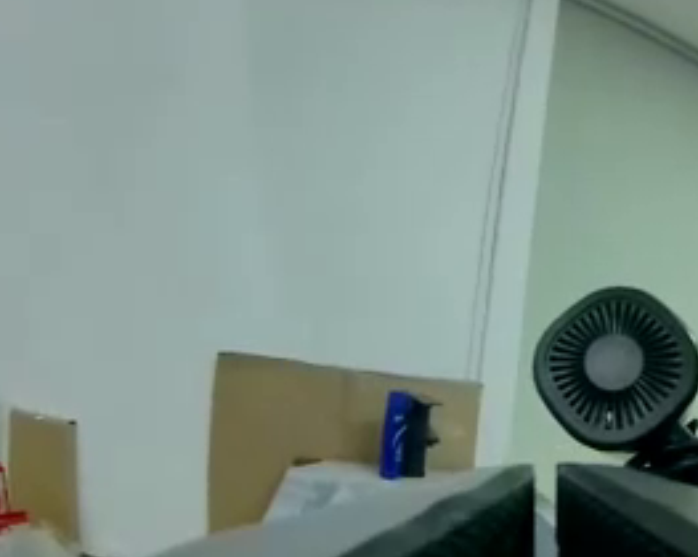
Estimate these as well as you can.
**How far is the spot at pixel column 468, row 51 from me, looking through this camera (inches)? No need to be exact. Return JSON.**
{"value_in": 41}

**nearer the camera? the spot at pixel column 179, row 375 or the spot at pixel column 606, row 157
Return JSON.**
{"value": "spot at pixel column 179, row 375"}

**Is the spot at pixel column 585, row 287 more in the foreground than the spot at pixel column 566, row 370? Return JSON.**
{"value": false}

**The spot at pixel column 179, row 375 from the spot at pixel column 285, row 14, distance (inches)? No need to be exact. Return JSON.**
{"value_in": 37}

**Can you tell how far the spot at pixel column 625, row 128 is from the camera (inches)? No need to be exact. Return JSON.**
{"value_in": 46}

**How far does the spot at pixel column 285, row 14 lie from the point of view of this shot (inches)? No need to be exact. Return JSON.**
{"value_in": 42}

